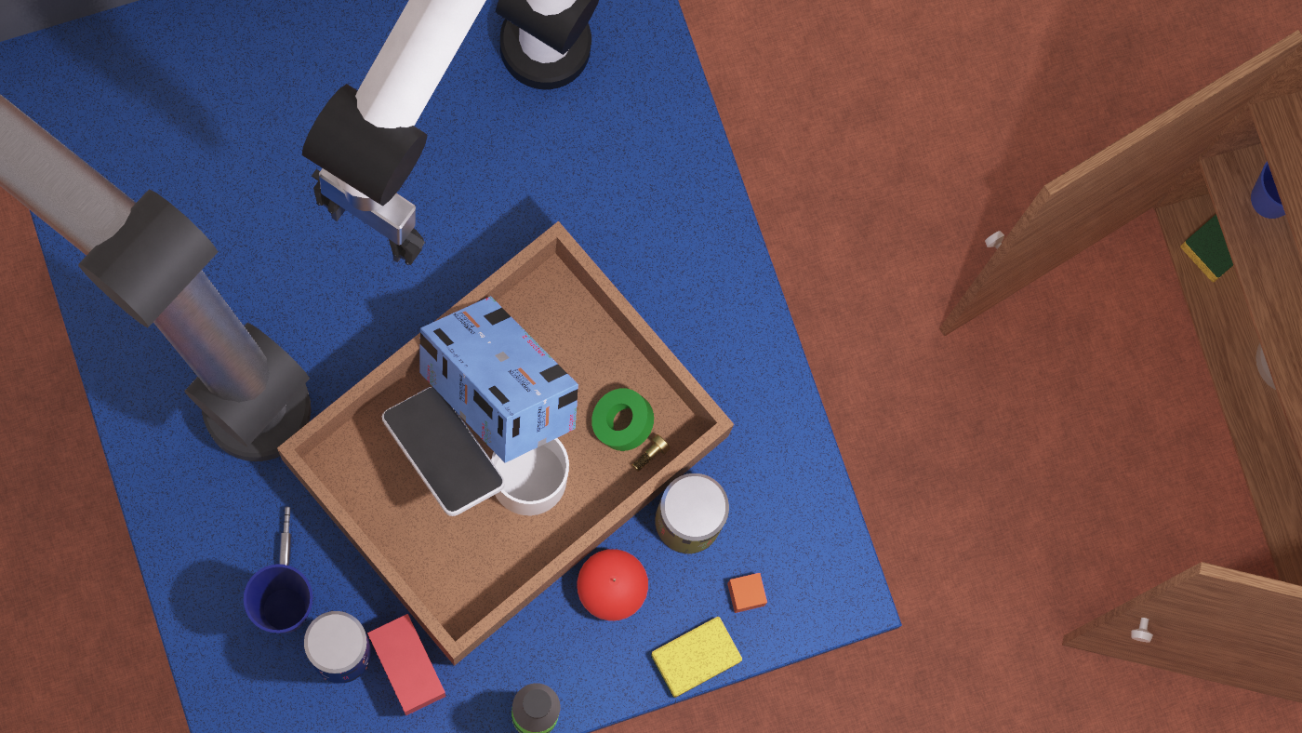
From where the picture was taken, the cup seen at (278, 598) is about 3.02 meters away.
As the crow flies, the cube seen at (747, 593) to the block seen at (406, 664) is 0.38 meters.
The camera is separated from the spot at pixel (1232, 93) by 3.35 meters.
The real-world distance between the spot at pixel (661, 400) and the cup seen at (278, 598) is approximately 0.48 meters.
